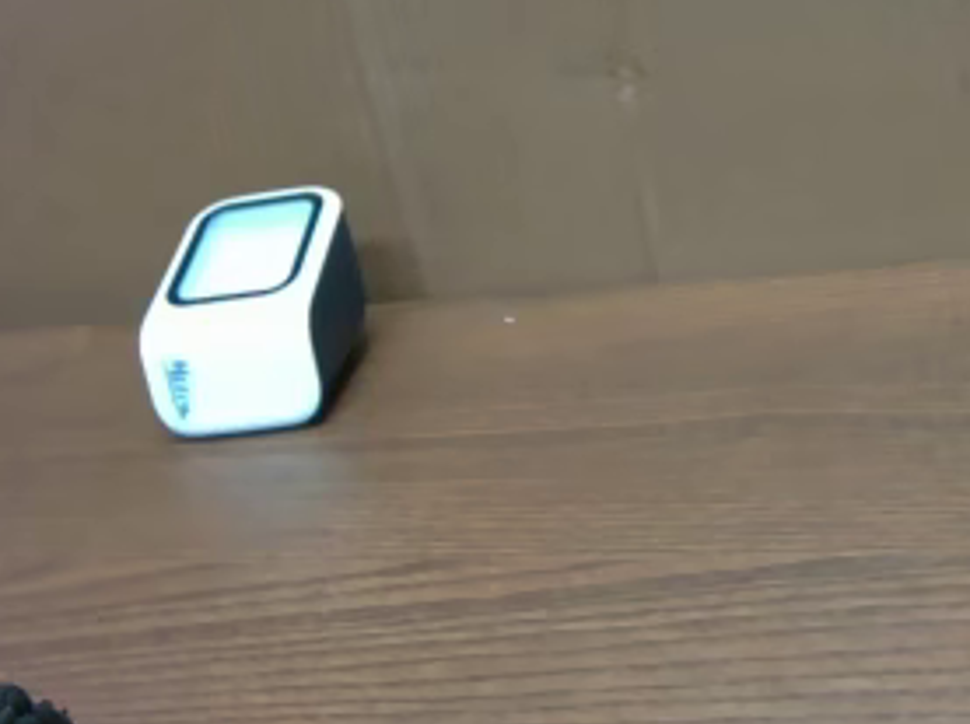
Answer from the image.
The real width of the white box-shaped scanner near x=250, y=337 is roughly 112 mm.
